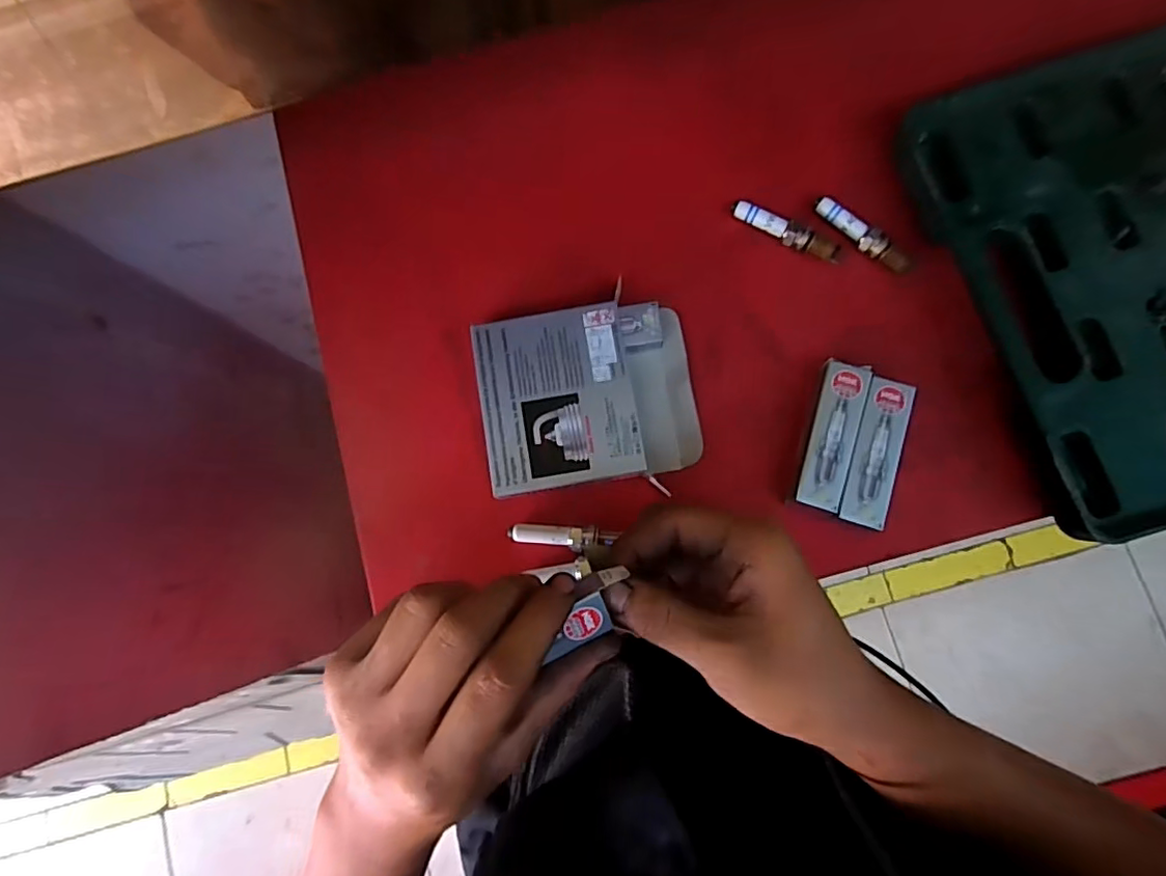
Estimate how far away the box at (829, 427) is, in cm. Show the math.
Endpoints: (851, 365), (815, 509)
Real size ≈ 8.5 cm
Apparent size = √((851 - 815)² + (509 - 365)²) = 148 px
Focal length ≈ 590 px
Depth = focal length · real size / apparent size = 590 · 8.5 / 148 = 33.9 cm
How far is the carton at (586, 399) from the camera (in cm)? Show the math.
Endpoints: (480, 410), (690, 380)
Real size ≈ 12.6 cm
Apparent size = √((690 - 480)² + (410 - 380)²) = 212 px
Depth = focal length · real size / apparent size = 590 · 12.6 / 212 = 35.1 cm
